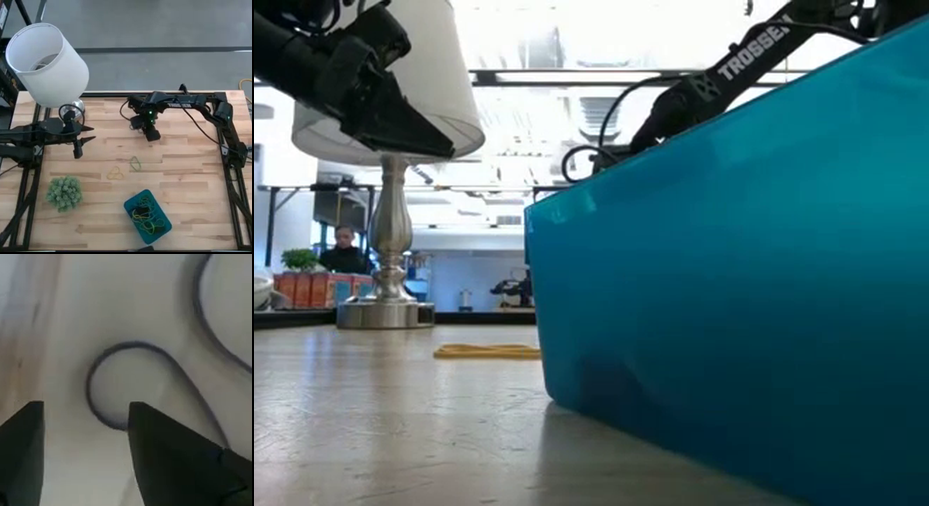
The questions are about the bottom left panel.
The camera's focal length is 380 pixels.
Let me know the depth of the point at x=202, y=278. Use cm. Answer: 11.4 cm
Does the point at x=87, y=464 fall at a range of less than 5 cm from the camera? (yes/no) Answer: no
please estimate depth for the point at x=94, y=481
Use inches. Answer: 4.9 in
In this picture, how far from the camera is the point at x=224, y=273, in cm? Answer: 11.5 cm
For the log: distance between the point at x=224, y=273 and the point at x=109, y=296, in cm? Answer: 3.4 cm
